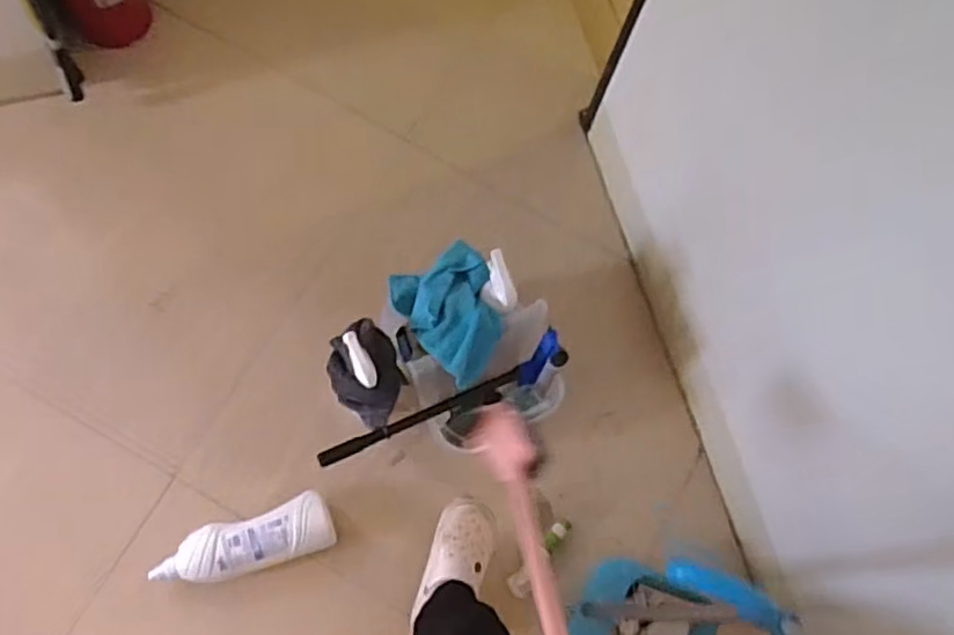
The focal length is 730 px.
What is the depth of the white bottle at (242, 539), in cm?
122.5
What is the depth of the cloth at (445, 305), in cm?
119.9
